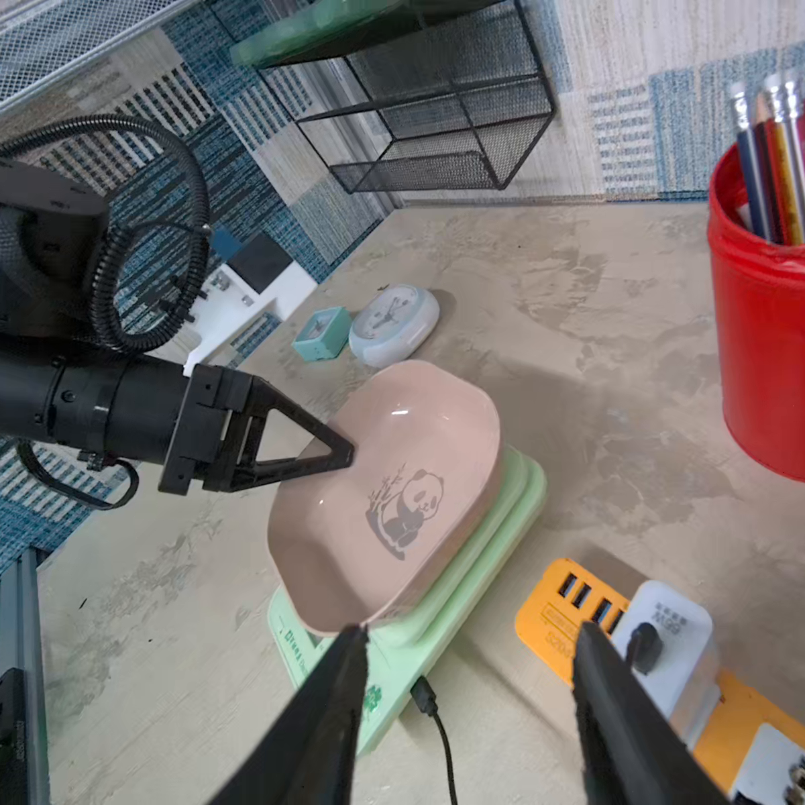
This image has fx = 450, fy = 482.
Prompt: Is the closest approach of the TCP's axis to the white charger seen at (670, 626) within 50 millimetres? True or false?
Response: False.

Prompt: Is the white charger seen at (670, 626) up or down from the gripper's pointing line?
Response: Go down.

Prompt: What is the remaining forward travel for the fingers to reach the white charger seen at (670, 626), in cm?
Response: 5.7 centimetres in the pointing direction.

